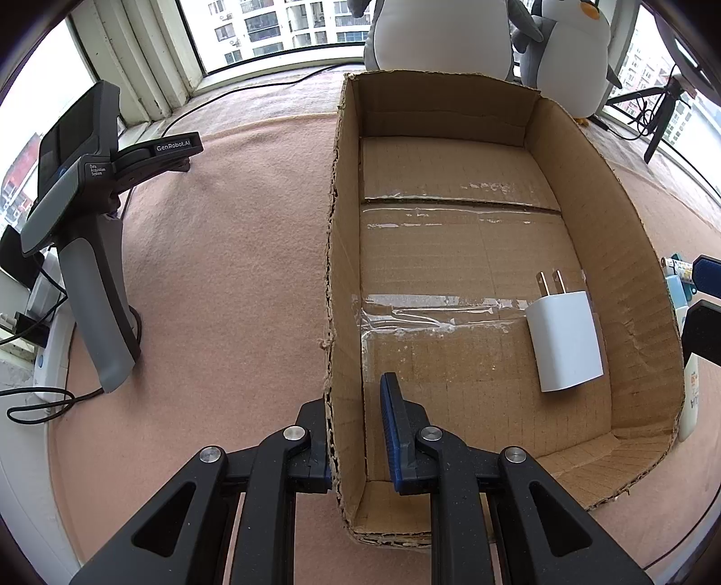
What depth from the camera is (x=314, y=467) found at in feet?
0.226

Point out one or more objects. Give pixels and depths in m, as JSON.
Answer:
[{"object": "open cardboard box", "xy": [450, 107], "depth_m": 0.173}, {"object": "white plug charger", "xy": [563, 342], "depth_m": 0.110}]

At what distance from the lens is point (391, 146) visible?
19.4 centimetres

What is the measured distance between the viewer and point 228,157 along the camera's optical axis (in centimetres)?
21.5

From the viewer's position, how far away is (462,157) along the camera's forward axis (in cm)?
18.7

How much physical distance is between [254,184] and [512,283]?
20.1 cm

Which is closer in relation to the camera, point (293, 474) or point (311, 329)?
point (293, 474)

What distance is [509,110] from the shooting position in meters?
0.165

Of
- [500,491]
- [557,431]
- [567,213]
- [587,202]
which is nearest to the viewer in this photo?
[500,491]

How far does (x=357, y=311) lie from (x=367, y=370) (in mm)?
30

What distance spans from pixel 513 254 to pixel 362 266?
96 mm

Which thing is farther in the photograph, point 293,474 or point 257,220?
point 257,220

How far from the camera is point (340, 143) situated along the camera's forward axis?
0.118m

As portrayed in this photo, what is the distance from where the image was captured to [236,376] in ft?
0.468

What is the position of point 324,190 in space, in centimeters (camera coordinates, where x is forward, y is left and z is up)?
(18.7, 2.7, 8.5)

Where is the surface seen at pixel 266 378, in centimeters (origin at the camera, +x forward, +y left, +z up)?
(14.2, 5.2, -3.9)

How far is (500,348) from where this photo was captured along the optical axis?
13.4cm

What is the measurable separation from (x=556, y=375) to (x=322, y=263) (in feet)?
0.474
